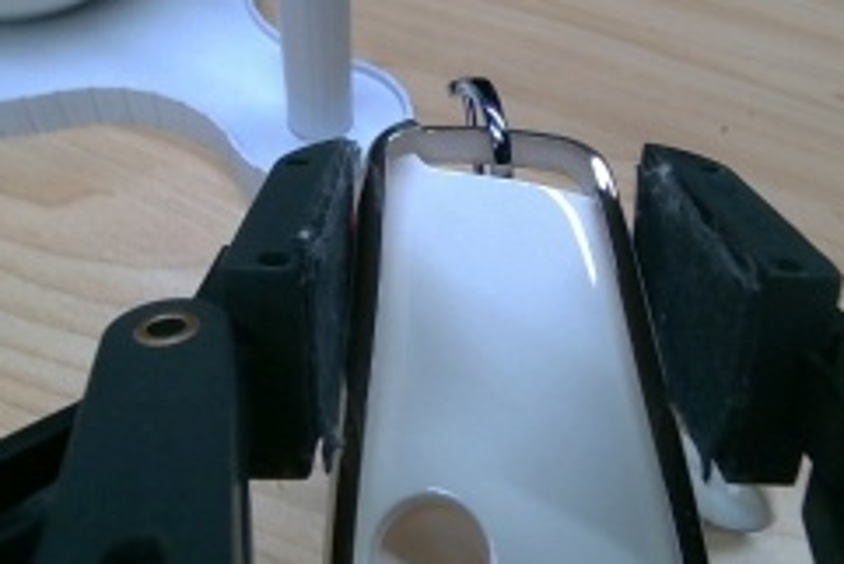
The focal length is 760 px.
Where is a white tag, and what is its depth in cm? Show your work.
Pixel: (499, 338)
Endpoints: (351, 338), (653, 338)
Size in pixels = 653 - 351 = 302 px
Actual size: about 3.5 cm
Distance = focal length * actual size / size in pixels = 760 * 3.5 / 302 = 8.8 cm
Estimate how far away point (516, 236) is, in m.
0.099
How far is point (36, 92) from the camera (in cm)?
24.2
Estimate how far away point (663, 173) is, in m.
0.096
